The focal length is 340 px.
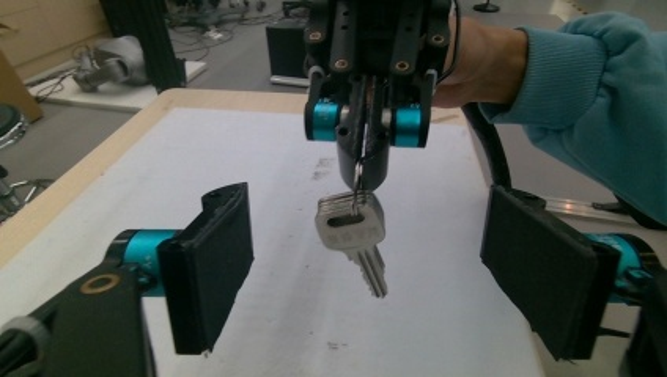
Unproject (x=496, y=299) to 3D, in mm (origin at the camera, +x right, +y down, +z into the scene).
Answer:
(150, 102, 312)

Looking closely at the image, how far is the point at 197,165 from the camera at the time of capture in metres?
0.468

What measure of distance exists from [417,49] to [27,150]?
2159mm

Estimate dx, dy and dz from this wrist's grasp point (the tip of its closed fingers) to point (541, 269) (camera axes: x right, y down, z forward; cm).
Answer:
(3.8, 1.1, -3.7)

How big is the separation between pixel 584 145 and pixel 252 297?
11.84 inches

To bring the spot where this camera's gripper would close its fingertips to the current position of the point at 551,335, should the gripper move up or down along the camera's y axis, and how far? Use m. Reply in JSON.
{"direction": "down", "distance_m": 0.024}

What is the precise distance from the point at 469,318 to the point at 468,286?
3.3cm

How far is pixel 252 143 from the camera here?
0.509m

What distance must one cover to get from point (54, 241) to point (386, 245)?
35.6 cm

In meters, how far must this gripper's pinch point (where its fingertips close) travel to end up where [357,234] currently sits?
0.010

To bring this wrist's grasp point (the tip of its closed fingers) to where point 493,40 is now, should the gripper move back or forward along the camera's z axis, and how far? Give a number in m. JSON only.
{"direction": "forward", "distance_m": 0.102}

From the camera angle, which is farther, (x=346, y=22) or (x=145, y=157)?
(x=145, y=157)

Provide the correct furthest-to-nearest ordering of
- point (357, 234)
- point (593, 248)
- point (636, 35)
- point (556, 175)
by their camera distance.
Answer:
point (556, 175) > point (636, 35) > point (357, 234) > point (593, 248)

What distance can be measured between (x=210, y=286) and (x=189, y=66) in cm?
258.2

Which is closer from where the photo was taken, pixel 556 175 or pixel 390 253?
pixel 390 253

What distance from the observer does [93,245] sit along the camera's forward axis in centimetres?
36.0

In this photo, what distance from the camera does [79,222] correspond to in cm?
38.6

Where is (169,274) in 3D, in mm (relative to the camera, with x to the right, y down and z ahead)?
(-33, 17, 68)

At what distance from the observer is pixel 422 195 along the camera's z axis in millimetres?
422

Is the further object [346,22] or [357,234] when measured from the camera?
[346,22]

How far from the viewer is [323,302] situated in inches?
12.19

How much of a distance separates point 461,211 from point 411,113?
0.986 ft

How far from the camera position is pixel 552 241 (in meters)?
0.074

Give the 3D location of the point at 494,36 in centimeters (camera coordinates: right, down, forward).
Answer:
(10.3, -9.7, 21.6)

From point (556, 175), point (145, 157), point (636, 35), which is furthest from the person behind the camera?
point (556, 175)

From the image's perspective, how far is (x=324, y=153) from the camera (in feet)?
1.606

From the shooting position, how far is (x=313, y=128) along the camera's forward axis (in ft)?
0.463
